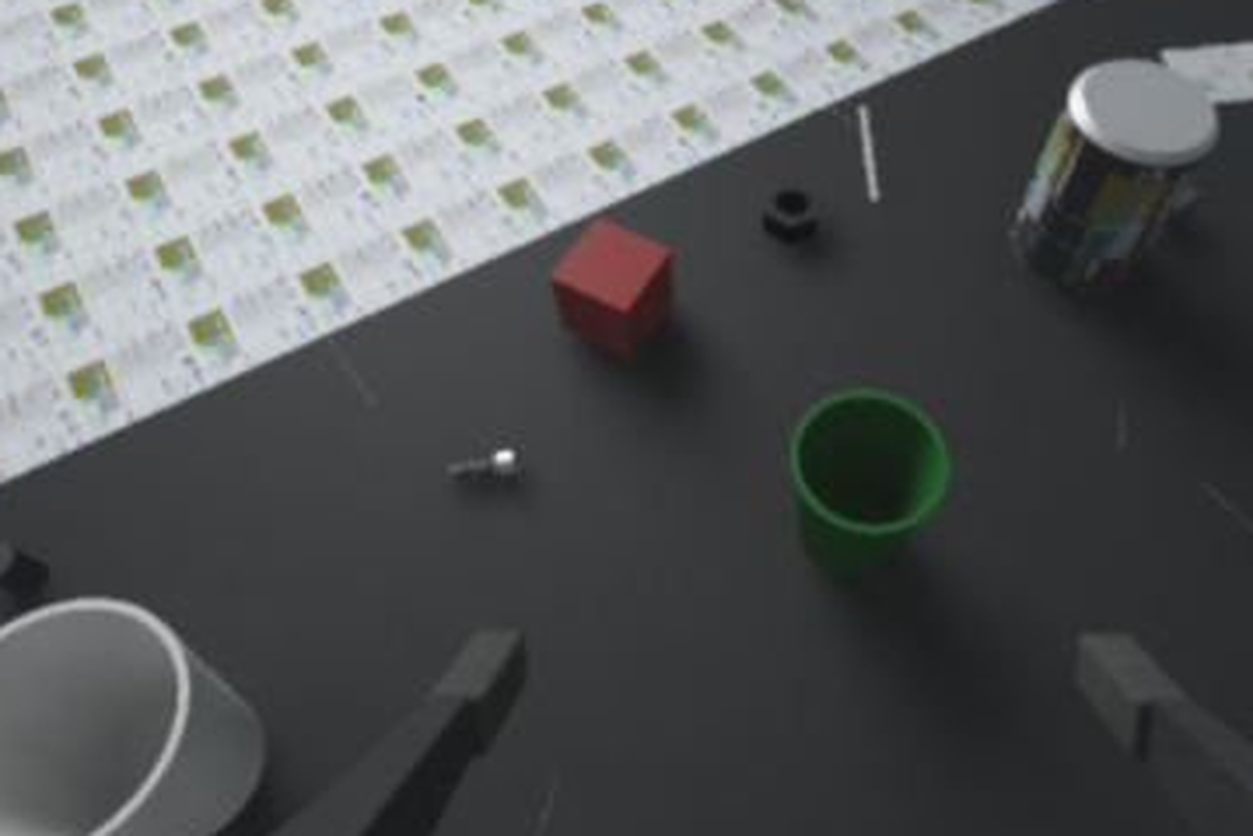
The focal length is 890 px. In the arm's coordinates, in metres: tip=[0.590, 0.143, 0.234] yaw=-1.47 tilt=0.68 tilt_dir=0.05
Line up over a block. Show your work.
Block: pixel (614, 288)
Going straight down, the gripper lands at: (744, 824)
Offset right in the image ≈ -0.070 m
Offset up in the image ≈ 0.245 m
Image right, in the arm's axes = (cos(yaw), sin(yaw)) = (cos(-1.47), sin(-1.47)) = (0.101, -0.995)
Image up, in the arm's axes = (-sin(yaw), cos(yaw)) = (0.995, 0.101)
Move = offset right * image right + offset up * image up = -0.070 * (0.101, -0.995) + 0.245 * (0.995, 0.101) = (0.237, 0.094) m
Target = tip + move = (0.590, 0.143) + (0.237, 0.094) = (0.827, 0.237) m
Distance to move = sqrt(0.237^2 + 0.094^2) = 0.255 m
Lined up already (within 0.02 m)? 0.255 >= 0.02, so no
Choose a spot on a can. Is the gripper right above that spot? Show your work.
Can: pixel (1111, 173)
Going straight down, the gripper lands at: (744, 824)
Offset right in the image ≈ 0.178 m
Offset up in the image ≈ 0.288 m
Image right, in the arm's axes = (cos(yaw), sin(yaw)) = (cos(-1.47), sin(-1.47)) = (0.101, -0.995)
Image up, in the arm's axes = (-sin(yaw), cos(yaw)) = (0.995, 0.101)
Move = offset right * image right + offset up * image up = 0.178 * (0.101, -0.995) + 0.288 * (0.995, 0.101) = (0.305, -0.148) m
Target = tip + move = (0.590, 0.143) + (0.305, -0.148) = (0.895, -0.005) m
Distance to move = sqrt(0.305^2 + (-0.148)^2) = 0.339 m
Lined up (within 0.02 m)? 0.339 >= 0.02, so no
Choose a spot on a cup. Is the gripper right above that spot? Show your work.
Cup: pixel (862, 477)
Going straight down, the gripper lands at: (744, 824)
Offset right in the image ≈ 0.057 m
Offset up in the image ≈ 0.154 m
Image right, in the arm's axes = (cos(yaw), sin(yaw)) = (cos(-1.47), sin(-1.47)) = (0.101, -0.995)
Image up, in the arm's axes = (-sin(yaw), cos(yaw)) = (0.995, 0.101)
Move = offset right * image right + offset up * image up = 0.057 * (0.101, -0.995) + 0.154 * (0.995, 0.101) = (0.159, -0.041) m
Target = tip + move = (0.590, 0.143) + (0.159, -0.041) = (0.749, 0.102) m
Distance to move = sqrt(0.159^2 + (-0.041)^2) = 0.164 m
Lined up (within 0.02 m)? 0.164 >= 0.02, so no
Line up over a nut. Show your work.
Nut: pixel (789, 201)
Going straight down, the gripper lands at: (744, 824)
Offset right in the image ≈ 0.025 m
Offset up in the image ≈ 0.343 m
Image right, in the arm's axes = (cos(yaw), sin(yaw)) = (cos(-1.47), sin(-1.47)) = (0.101, -0.995)
Image up, in the arm's axes = (-sin(yaw), cos(yaw)) = (0.995, 0.101)
Move = offset right * image right + offset up * image up = 0.025 * (0.101, -0.995) + 0.343 * (0.995, 0.101) = (0.344, 0.010) m
Target = tip + move = (0.590, 0.143) + (0.344, 0.010) = (0.934, 0.153) m
Distance to move = sqrt(0.344^2 + 0.010^2) = 0.344 m
Lined up already (within 0.02 m)? 0.344 >= 0.02, so no
